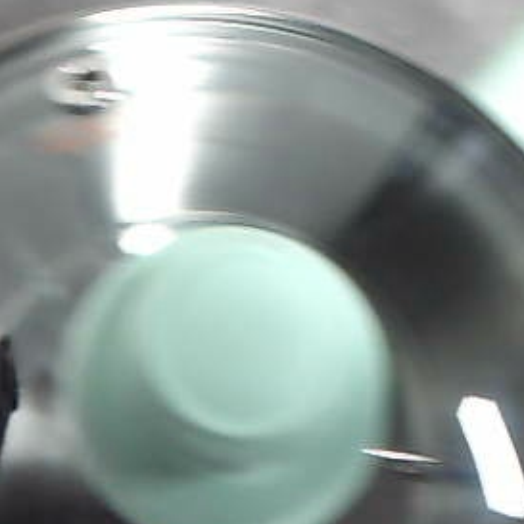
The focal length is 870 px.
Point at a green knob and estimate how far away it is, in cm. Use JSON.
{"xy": [227, 382], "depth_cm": 11.4}
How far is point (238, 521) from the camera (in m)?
0.122
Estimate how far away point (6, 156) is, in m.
0.165
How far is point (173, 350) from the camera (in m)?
0.114
